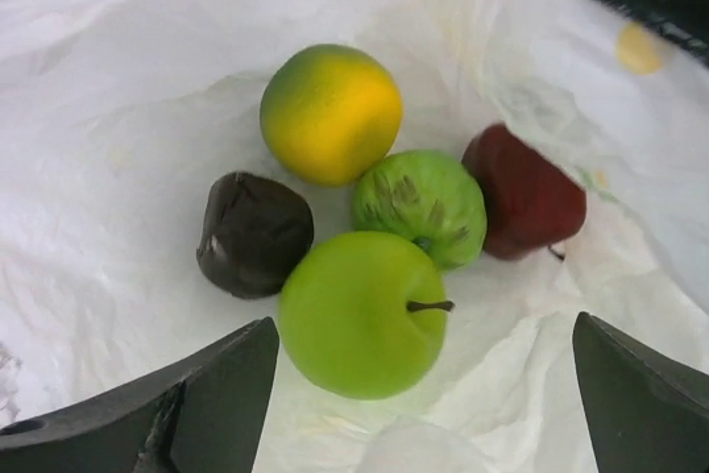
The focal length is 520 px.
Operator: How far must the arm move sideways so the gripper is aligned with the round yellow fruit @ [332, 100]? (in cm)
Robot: 4.2cm to the left
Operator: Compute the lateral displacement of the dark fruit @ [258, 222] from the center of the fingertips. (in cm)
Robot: 7.3cm to the left
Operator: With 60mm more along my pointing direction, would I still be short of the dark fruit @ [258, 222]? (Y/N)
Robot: Y
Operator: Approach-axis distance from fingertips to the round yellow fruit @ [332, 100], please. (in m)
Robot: about 0.125m
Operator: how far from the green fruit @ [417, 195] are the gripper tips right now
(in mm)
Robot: about 109mm
